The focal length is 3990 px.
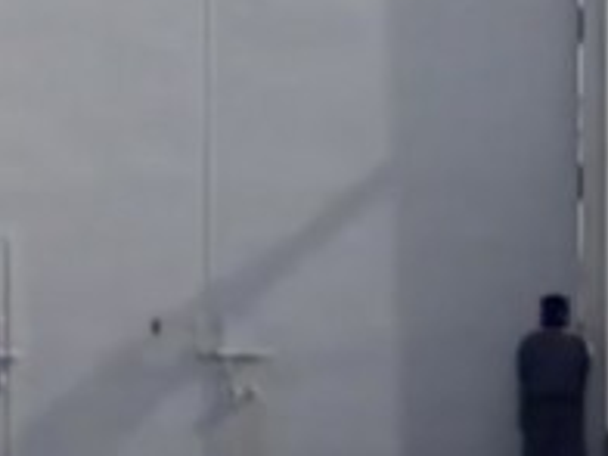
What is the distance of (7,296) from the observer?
30.6m

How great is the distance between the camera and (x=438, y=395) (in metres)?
30.6

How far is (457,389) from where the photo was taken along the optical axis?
30.6 m

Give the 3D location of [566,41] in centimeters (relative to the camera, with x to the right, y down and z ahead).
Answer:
(200, -142, 3042)

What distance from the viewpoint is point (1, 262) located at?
3062 centimetres

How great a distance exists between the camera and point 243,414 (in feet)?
101

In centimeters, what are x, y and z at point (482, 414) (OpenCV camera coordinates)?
(136, 142, 3059)

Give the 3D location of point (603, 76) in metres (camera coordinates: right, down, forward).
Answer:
(2.27, -1.15, 30.29)

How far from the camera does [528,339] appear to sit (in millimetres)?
29833

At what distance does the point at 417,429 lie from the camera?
100 ft

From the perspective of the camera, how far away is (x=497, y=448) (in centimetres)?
3062

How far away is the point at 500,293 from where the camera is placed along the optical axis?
3055 centimetres
